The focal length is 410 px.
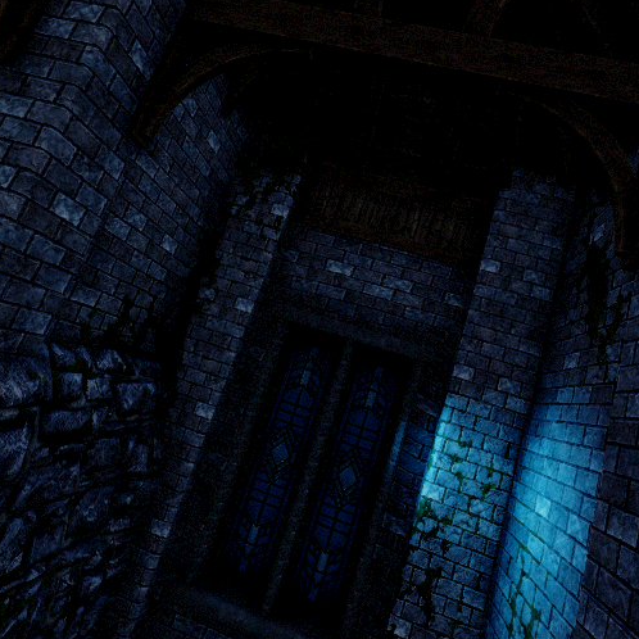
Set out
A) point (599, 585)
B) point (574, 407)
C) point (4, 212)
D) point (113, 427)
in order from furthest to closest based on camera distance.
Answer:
point (113, 427) > point (574, 407) > point (4, 212) > point (599, 585)

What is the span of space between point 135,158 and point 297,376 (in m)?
3.49

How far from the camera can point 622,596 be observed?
2298 mm

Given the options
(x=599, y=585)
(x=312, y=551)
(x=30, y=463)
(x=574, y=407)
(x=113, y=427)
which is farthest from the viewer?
(x=312, y=551)

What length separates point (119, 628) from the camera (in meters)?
5.20

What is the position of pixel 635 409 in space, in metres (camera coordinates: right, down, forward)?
(2.07, 0.58, 2.60)

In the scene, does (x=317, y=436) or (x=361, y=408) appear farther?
(x=361, y=408)

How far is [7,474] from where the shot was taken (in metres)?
3.35

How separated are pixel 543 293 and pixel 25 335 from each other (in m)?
5.62

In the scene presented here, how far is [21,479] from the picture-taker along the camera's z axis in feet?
11.5

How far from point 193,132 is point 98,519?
15.2 ft

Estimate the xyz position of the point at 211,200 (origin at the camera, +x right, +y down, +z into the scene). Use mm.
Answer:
(-1559, -1741, 5985)

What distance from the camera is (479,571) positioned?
4.76 metres

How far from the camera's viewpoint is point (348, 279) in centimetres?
594

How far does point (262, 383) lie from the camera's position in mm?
5730

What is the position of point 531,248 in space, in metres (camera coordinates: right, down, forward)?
(2.89, -0.97, 5.37)

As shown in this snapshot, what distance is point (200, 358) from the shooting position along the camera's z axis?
5.72 metres

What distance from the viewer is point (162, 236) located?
17.0ft

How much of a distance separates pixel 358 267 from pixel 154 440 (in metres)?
3.55

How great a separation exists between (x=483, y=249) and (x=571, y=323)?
1.56 m

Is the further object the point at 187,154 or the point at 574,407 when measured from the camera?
the point at 187,154

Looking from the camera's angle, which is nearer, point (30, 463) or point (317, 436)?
point (30, 463)

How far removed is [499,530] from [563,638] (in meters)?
1.57
